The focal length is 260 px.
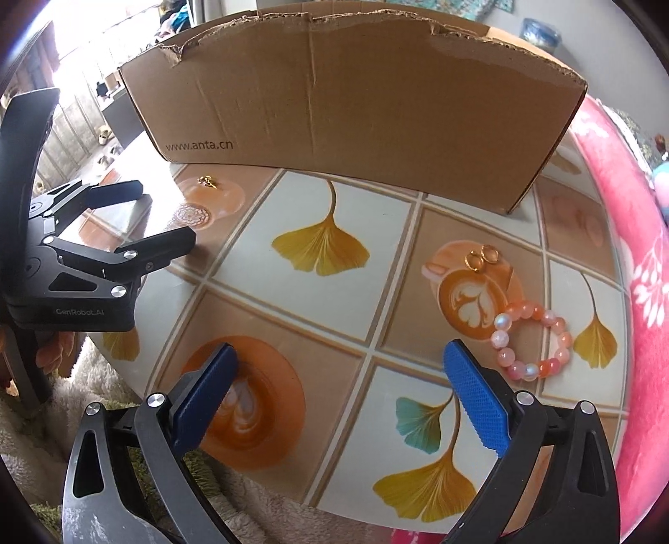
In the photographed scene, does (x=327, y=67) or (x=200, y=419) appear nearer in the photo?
(x=200, y=419)

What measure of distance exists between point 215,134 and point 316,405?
0.183 m

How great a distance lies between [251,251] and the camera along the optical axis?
140 mm

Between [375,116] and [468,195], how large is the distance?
0.258 feet

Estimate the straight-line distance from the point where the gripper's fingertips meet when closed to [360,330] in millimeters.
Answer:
16

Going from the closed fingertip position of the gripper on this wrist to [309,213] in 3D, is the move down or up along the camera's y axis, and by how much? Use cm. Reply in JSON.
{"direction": "up", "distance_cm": 7.4}

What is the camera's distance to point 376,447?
94mm

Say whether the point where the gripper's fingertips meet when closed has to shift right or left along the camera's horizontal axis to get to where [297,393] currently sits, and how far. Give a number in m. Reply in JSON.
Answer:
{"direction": "left", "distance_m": 0.021}

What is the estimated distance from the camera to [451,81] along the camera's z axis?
0.086 meters

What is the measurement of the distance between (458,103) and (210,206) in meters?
0.164

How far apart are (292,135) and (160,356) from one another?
5.98 inches

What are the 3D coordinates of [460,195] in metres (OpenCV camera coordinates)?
(0.078, -0.052, 0.150)

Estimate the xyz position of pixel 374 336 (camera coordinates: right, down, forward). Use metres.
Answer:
(0.015, 0.029, 0.118)

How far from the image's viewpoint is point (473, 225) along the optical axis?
14.8 centimetres

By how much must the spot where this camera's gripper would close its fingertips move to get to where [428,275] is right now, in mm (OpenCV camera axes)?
(45, -36, 3)

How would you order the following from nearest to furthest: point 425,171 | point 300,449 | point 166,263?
point 300,449 < point 166,263 < point 425,171

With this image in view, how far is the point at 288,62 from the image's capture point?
0.095 m

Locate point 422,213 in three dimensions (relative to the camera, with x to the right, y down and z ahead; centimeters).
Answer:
(5.0, -3.8, 15.2)

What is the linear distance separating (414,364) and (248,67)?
0.176 m

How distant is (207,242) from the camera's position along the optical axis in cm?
14.3

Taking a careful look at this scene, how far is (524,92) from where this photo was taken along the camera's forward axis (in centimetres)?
7.4

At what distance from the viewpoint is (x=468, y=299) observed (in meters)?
0.126

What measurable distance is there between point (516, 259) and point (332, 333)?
0.123 meters

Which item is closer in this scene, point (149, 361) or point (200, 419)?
point (200, 419)

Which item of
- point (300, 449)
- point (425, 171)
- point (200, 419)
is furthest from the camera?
point (425, 171)

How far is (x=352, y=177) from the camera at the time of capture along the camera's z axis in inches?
6.50
